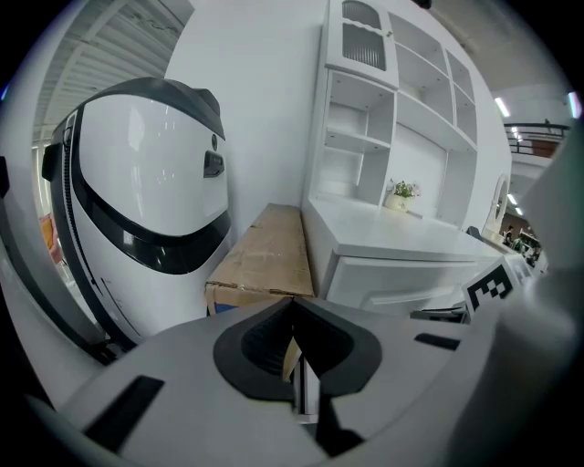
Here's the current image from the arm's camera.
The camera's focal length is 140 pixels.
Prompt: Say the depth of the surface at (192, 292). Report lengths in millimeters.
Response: 305 mm.

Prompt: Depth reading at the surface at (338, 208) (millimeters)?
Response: 349 mm.

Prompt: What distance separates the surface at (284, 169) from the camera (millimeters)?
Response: 667 mm.

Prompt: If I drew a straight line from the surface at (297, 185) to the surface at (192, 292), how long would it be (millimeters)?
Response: 635 mm.

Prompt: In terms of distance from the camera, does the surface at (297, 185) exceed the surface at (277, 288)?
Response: Yes.

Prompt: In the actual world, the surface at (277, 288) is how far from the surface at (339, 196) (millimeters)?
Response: 579 mm.

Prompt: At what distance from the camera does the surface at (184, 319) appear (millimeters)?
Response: 290 mm.

